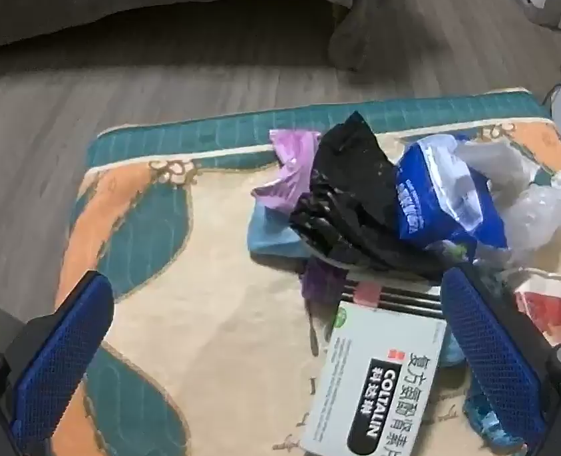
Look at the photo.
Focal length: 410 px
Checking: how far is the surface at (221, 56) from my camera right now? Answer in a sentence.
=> In camera coordinates, the surface at (221, 56) has a depth of 838 mm.
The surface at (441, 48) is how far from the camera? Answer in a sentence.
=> The range from the camera to the surface at (441, 48) is 827 mm.
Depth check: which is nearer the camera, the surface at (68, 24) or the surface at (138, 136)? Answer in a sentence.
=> Depth-wise, of the surface at (68, 24) and the surface at (138, 136), the nearer is the surface at (138, 136).
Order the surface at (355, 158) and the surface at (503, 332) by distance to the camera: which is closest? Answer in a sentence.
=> For the surface at (355, 158) versus the surface at (503, 332), closer to the camera is the surface at (503, 332).
